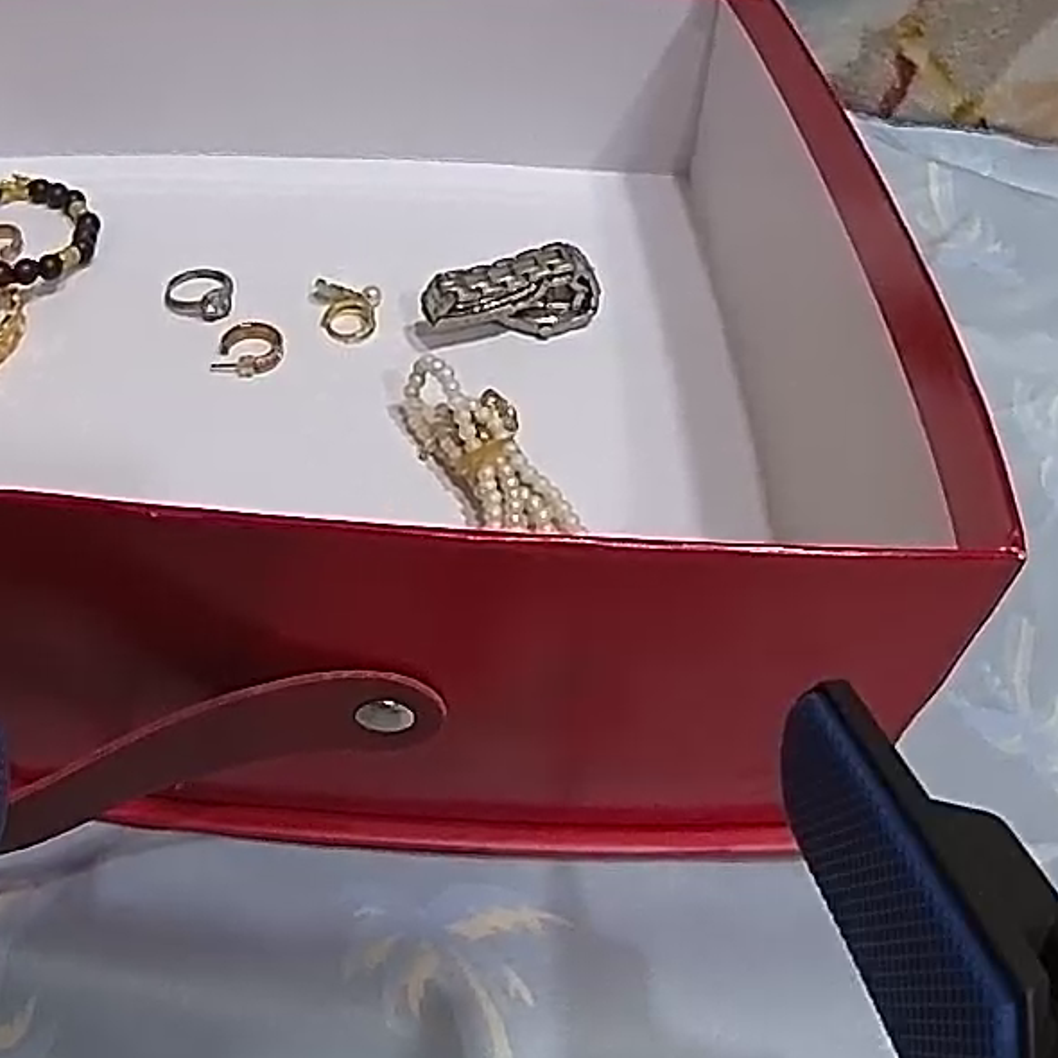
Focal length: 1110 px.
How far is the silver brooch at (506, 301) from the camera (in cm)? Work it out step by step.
Physical size ≈ 5.3 cm
Edges: (421, 325), (598, 277)
Size in pixels = √((598 - 421)² + (325 - 277)²) = 183 px
Distance from the camera = focal length · physical size / size in pixels = 1110 · 5.3 / 183 = 32.1 cm
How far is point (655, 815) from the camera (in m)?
0.20
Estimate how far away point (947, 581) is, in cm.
15.1
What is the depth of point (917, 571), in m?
0.15
